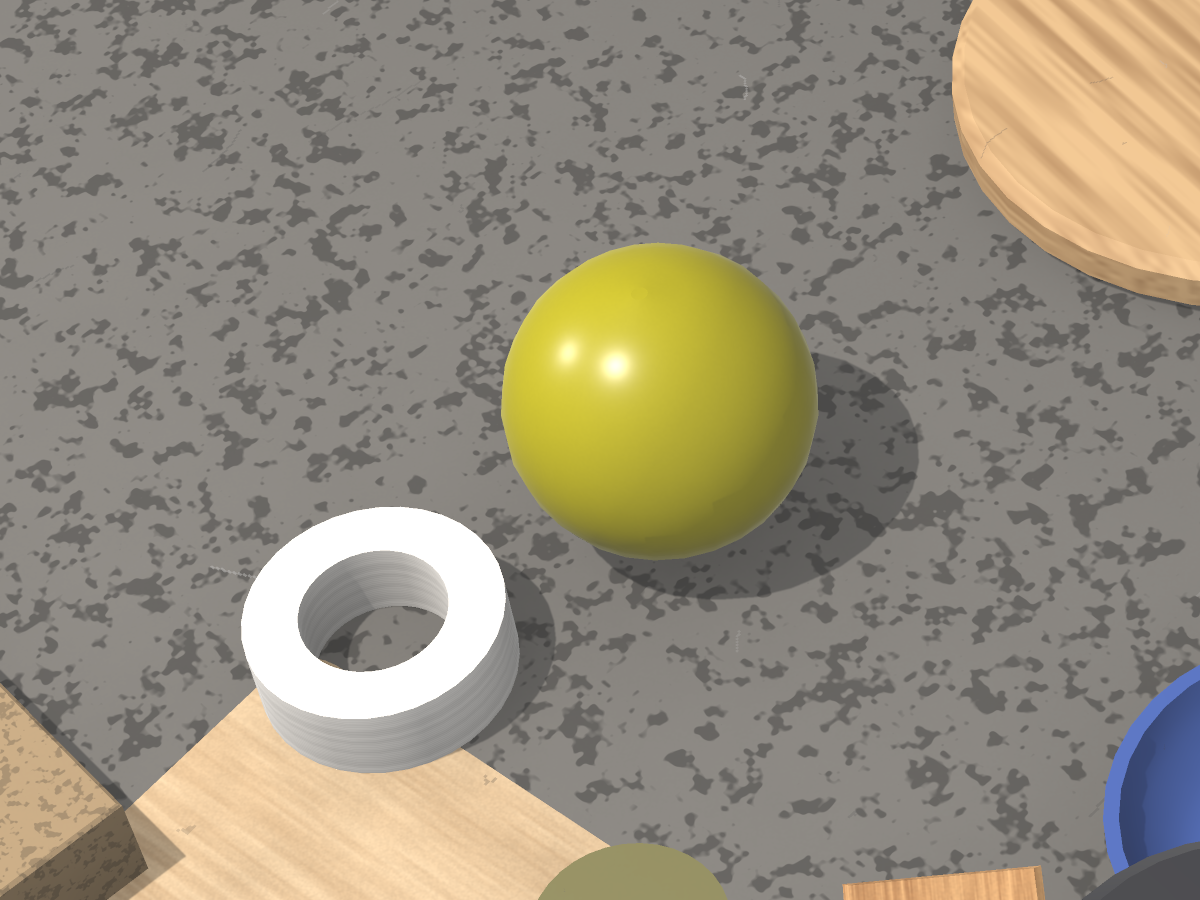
Prompt: What's nearer the camera in this picture, pixel (493,703) or pixel (870,4)?
A: pixel (493,703) B: pixel (870,4)
Response: A

Prompt: What distance is there between pixel (1115,38) and the ball @ (659,401)?
A: 180 millimetres B: 91 millimetres
Response: A

Prompt: Range to the ball @ (659,401)?
A: 700 millimetres B: 1392 millimetres
Response: A

Prompt: camera to pixel (351,307) distance pls
A: 7556 millimetres B: 811 millimetres C: 1707 millimetres D: 3591 millimetres
Response: B

Prompt: Tell me how far into the scene pixel (1186,186) sits, measured from the camera.
A: 781 millimetres B: 139 millimetres C: 439 millimetres D: 247 millimetres
Response: A

Prompt: Distance of pixel (1115,38) from the lens?
A: 422 millimetres B: 815 millimetres
Response: B

